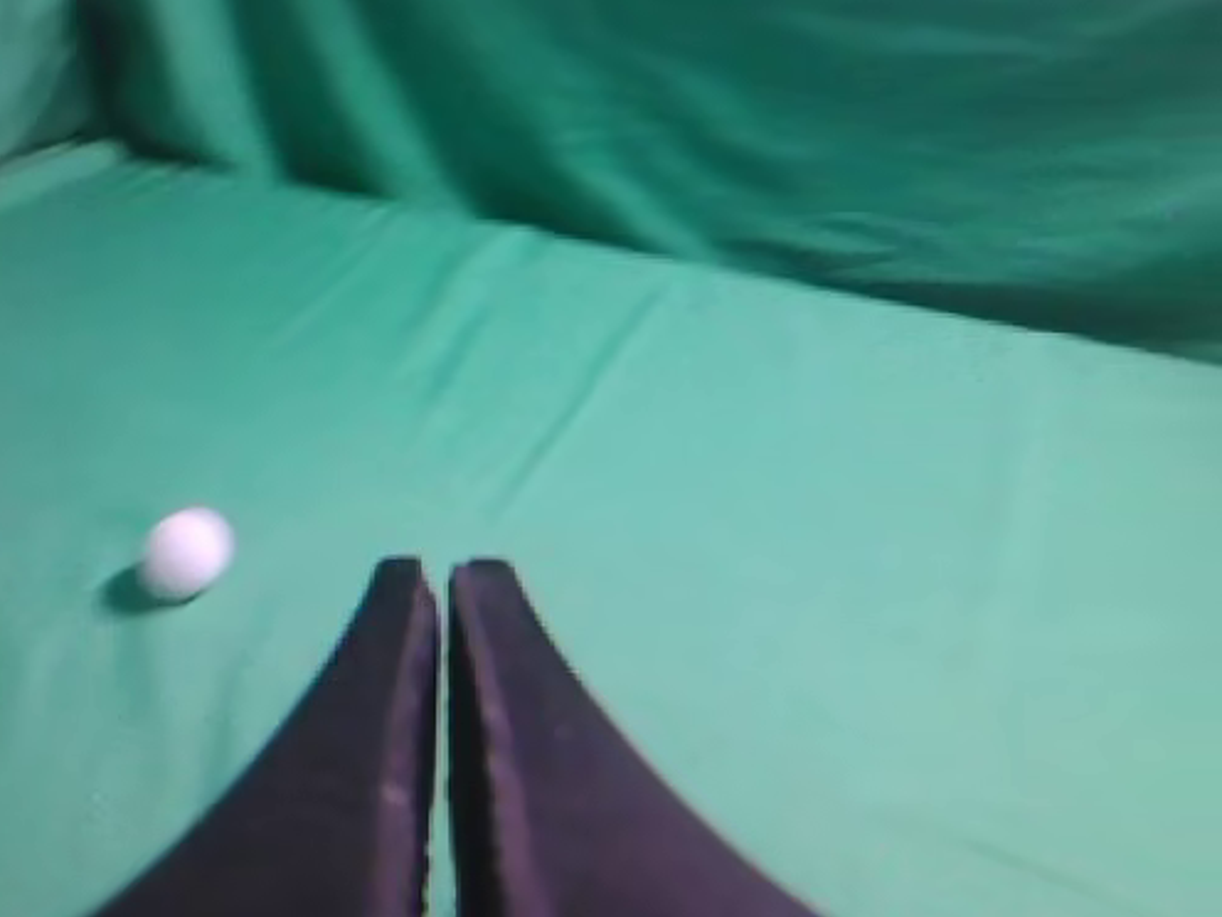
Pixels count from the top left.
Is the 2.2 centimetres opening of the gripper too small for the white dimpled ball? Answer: Yes
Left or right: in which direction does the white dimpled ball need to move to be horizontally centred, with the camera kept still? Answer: Right
